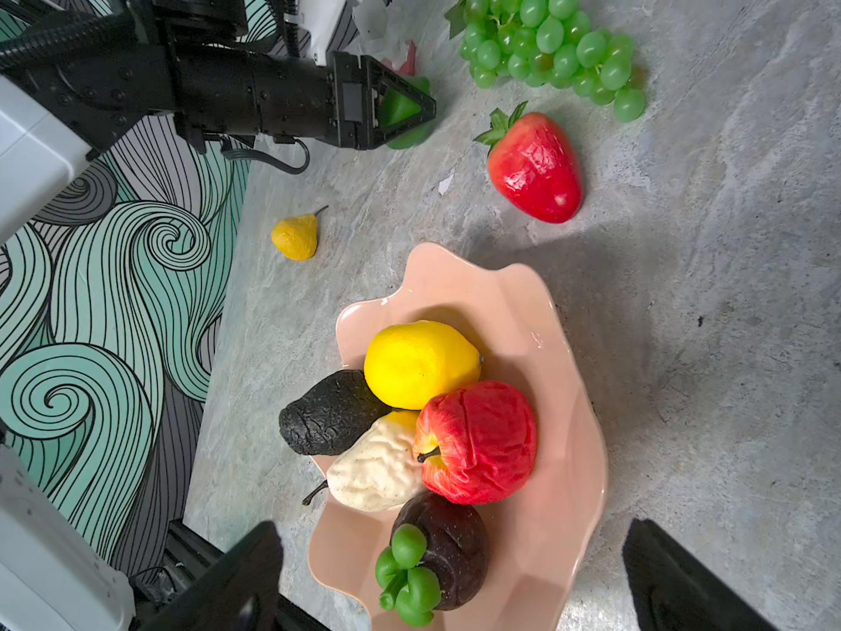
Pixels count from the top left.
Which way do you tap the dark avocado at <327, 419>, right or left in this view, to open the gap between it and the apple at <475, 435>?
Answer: left
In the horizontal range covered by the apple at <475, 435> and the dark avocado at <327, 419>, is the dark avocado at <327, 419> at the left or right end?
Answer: left
